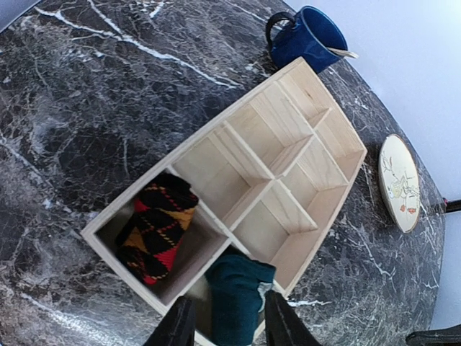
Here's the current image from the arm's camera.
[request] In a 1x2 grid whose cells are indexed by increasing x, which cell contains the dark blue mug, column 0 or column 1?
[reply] Column 1
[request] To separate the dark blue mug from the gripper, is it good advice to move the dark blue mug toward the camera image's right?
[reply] Yes
